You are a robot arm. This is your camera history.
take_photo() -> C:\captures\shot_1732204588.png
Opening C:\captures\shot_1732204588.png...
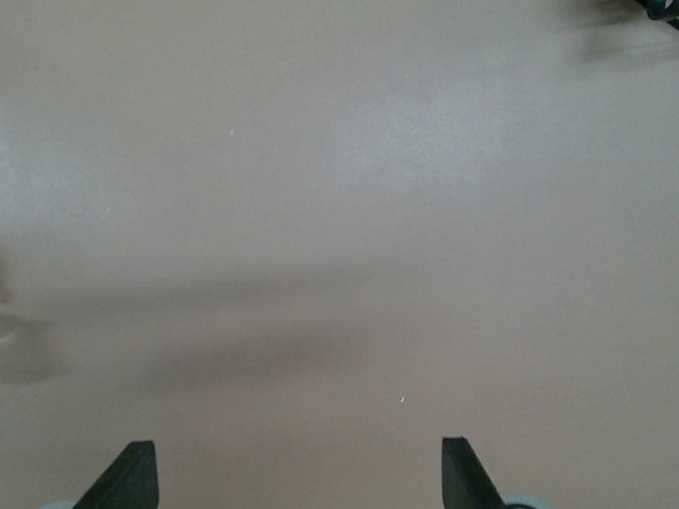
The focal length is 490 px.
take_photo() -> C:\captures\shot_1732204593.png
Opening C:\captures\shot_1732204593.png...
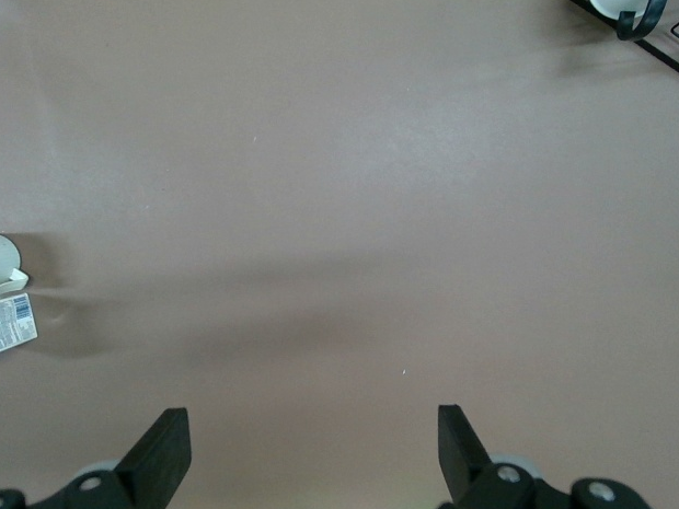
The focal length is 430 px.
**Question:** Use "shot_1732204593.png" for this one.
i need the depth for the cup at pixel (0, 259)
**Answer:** I'd estimate 0.598 m.

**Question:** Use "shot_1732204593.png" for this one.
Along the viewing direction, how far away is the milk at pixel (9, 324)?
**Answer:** I'd estimate 0.615 m.

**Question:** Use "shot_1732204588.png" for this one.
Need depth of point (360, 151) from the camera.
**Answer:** 0.585 m.

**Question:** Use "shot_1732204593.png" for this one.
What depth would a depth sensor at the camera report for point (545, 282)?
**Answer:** The camera is 0.590 m from point (545, 282).

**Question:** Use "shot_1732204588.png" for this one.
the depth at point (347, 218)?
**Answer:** 0.596 m or so.

